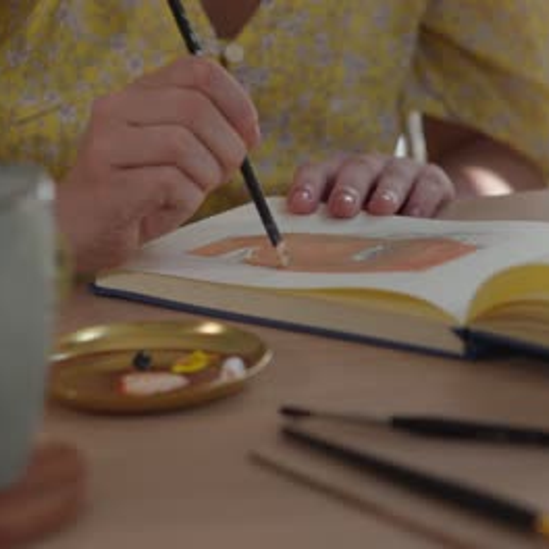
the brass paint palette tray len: 9.0 centimetres
